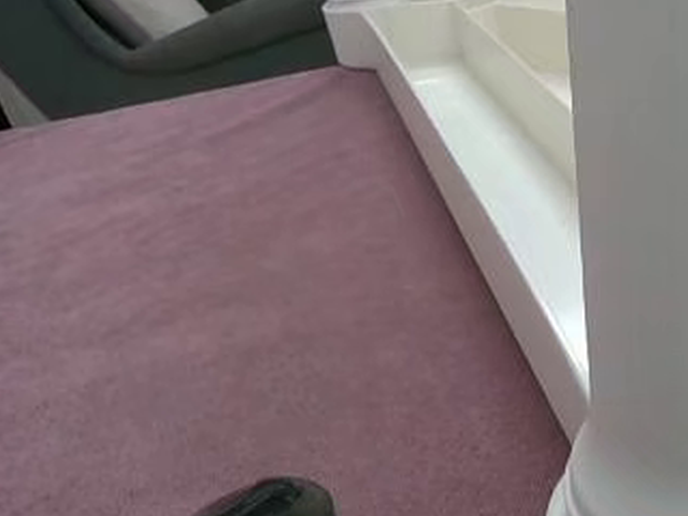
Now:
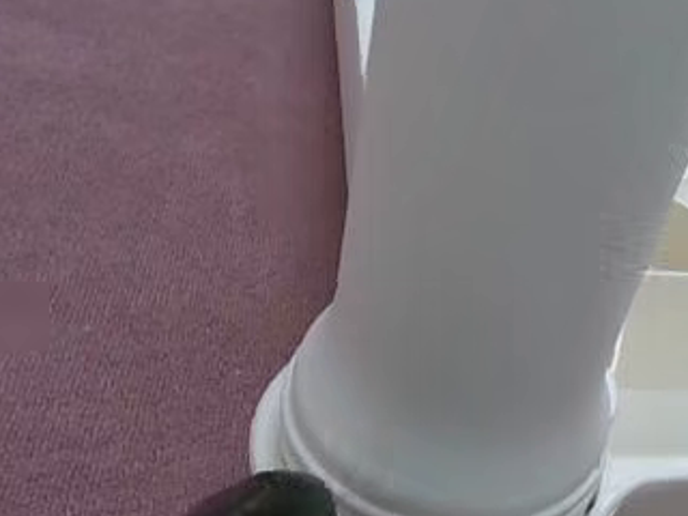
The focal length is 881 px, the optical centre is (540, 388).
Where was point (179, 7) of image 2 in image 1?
[331, 252]
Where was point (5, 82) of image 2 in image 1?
[232, 358]
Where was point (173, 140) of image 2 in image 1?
[370, 356]
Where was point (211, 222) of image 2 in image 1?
[425, 409]
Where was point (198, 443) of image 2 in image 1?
out of view
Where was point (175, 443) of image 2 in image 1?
out of view
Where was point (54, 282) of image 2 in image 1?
hidden
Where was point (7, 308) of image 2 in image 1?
out of view
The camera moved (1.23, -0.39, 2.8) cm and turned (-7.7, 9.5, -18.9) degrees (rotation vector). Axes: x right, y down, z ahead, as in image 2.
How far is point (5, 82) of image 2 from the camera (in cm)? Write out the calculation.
Match in image 1: (232, 358)
Lens distortion: too large to triangulate
Depth ≈ 23.1 cm
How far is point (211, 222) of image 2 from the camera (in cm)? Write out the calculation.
Match in image 1: (425, 409)
Lens distortion: small
With the camera's turn undone = (425, 409) rotated by (7.7, -9.5, 18.9) degrees = (292, 226)
Parallax in x = 292 - 211 = 81 px
Pixels from centre = 292 - 540 = -248 px
Depth = (focal length · move right - pixels from centre · move ahead) / parallax = (881 · 1.23 - (-248) · 2.8) / 81 = (1083.63 - (-694.4)) / 81 = 1778.03 / 81 = 22.0 cm
